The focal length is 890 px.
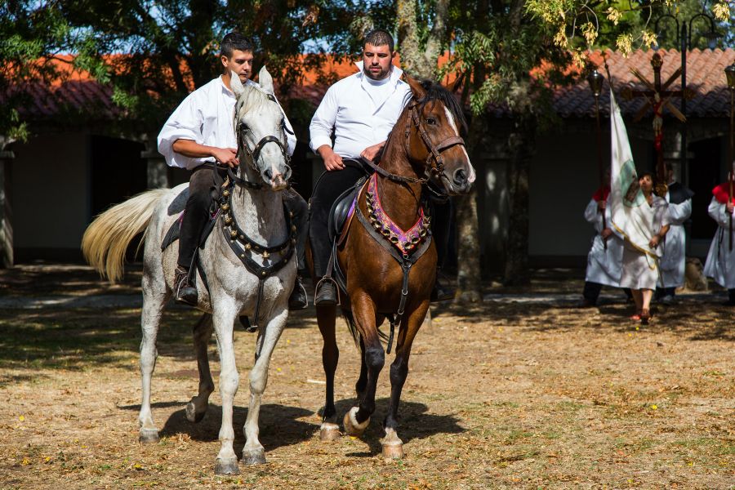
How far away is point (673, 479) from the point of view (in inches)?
220

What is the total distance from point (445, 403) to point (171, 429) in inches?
99.6

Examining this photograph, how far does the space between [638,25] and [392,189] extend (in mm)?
23870

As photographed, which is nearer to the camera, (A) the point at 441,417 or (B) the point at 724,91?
(A) the point at 441,417

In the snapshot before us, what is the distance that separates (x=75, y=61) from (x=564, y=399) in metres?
12.5

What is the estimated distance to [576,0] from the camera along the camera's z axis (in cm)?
1333

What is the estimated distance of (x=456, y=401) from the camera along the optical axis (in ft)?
27.3

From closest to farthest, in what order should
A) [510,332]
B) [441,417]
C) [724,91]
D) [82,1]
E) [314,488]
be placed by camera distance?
[314,488] < [441,417] < [510,332] < [82,1] < [724,91]

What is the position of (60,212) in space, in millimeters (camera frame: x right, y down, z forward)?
(-9303, -979, 27031)

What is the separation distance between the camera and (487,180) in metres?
23.7

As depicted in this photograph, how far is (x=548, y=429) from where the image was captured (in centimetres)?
702

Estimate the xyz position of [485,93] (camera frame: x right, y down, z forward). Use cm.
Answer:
(194, -249, 1464)

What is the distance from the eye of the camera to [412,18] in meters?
13.8

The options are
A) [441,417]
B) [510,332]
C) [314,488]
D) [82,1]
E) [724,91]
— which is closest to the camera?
[314,488]

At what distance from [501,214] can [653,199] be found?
9.65 metres

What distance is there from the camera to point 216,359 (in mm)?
11336

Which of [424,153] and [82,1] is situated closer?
[424,153]

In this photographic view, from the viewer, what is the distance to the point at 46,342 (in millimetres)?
12250

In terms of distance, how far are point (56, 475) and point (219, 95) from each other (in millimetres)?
2894

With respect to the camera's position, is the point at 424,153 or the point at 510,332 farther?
the point at 510,332

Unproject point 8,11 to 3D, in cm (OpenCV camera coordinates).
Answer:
(-672, -436, 1667)

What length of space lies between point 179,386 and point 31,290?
11377mm

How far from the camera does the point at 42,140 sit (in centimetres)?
2708
